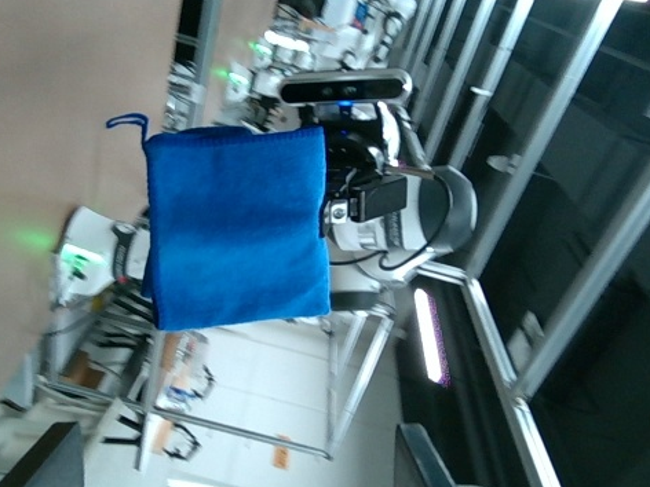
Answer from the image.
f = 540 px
1. What's the minimum gripper opening that fits around the towel at (236, 194) in mm? No need to be exact.
Approx. 99 mm
